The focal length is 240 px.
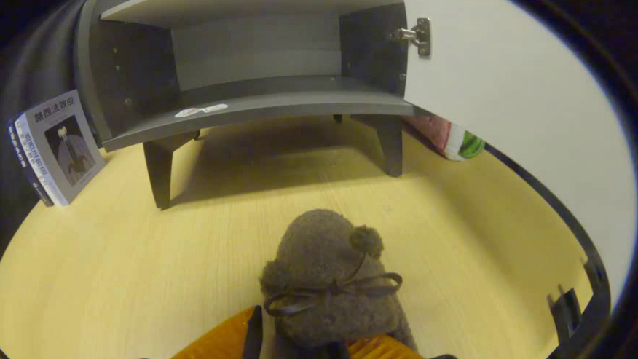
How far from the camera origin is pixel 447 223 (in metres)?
0.259

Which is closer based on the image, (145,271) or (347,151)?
(145,271)

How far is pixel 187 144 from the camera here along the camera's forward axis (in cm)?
47.1

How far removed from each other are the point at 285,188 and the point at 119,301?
0.257m

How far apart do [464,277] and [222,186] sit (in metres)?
0.329

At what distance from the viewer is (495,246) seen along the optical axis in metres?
0.223

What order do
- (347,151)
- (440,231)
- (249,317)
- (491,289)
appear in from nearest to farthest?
(249,317) → (491,289) → (440,231) → (347,151)

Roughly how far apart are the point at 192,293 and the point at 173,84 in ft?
1.469

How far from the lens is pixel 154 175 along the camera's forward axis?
25.5 cm

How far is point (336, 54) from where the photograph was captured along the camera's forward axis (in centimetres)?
48.0

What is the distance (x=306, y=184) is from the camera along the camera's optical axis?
1.066 feet

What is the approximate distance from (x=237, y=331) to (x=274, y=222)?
0.166 meters

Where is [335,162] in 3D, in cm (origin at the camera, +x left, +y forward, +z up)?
(-2.7, 38.5, 3.3)

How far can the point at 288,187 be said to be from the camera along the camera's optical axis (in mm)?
317

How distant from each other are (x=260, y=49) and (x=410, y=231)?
486mm

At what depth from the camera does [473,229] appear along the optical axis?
0.820ft

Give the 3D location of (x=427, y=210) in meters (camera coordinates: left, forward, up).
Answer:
(-0.140, 0.281, -0.039)

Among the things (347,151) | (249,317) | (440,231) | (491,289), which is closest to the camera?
(249,317)

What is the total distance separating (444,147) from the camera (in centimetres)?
40.9

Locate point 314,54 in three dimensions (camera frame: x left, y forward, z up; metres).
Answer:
(0.002, 0.470, 0.328)

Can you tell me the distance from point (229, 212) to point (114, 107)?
20.9cm

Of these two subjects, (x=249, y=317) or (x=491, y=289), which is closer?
(x=249, y=317)

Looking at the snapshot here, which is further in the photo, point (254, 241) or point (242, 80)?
point (242, 80)
